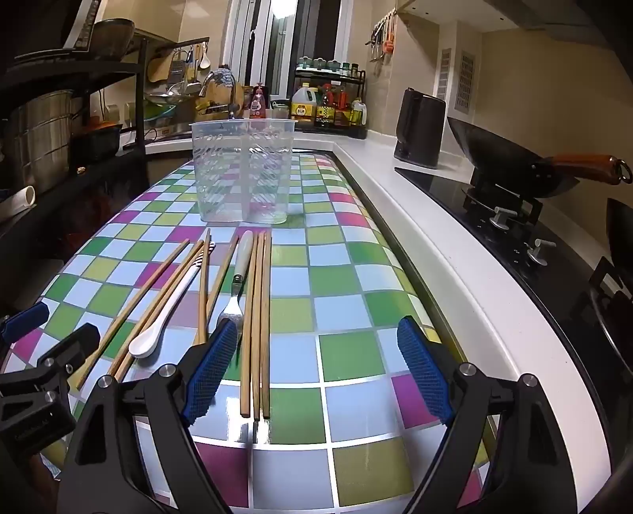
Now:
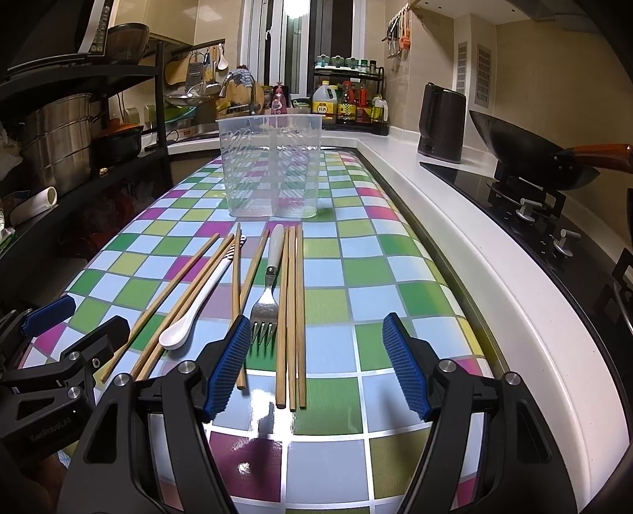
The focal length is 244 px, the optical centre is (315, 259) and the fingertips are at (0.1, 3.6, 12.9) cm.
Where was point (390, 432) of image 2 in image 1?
[353, 442]
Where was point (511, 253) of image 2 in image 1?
[482, 263]
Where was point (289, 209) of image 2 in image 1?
[259, 215]
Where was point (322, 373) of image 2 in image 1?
[285, 383]
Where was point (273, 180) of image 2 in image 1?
[245, 183]
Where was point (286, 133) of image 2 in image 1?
[261, 135]
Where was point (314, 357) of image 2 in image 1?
[277, 367]
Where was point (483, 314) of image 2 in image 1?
[450, 324]
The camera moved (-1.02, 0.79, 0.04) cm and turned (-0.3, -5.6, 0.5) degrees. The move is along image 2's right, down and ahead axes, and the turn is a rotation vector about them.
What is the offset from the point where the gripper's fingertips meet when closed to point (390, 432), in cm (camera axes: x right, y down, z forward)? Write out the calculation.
Match in image 1: (353, 442)
Lens distortion: too large to triangulate
Depth by eye ≈ 12.3 cm
Right of the camera ≈ 4.9 cm
Down from the camera ≈ 11.3 cm
From the fingertips = (right, down, depth) − fingertips = (4.9, 11.3, 12.3) − (0.1, 3.6, 12.9) = (4.8, 7.7, -0.6) cm
Between the fingers? no
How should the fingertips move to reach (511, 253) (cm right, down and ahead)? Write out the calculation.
Match in image 1: (482, 263)
Lens distortion: too large to triangulate
Depth by eye ≈ 20.5 cm
Right of the camera ≈ 21.7 cm
Down from the camera ≈ -0.6 cm
From the fingertips = (right, down, depth) − fingertips = (21.7, -0.6, 20.5) − (0.1, 3.6, 12.9) = (21.6, -4.2, 7.6) cm
Between the fingers? no
